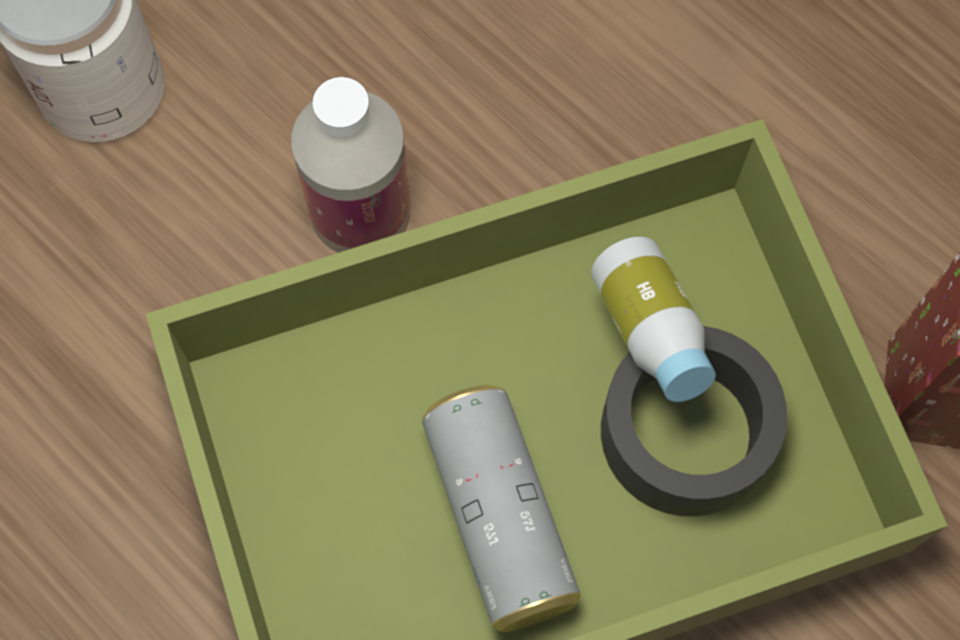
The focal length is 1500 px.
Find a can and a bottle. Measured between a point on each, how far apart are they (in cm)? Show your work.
Can: at (500, 508), depth: about 83.5 cm
Bottle: at (654, 316), depth: about 83.1 cm
Offset across the image: about 13.7 cm
Depth offset = 83.5 - 83.1 = 0.4 cm
Distance = sqrt(offset across the image^2 + depth offset^2) = sqrt(13.7^2 + 0.4^2) = 13.7 cm
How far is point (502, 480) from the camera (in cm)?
84.1
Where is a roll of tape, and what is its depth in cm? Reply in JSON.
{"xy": [685, 488], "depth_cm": 84.4}
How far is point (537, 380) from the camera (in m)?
0.92
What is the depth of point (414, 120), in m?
0.98
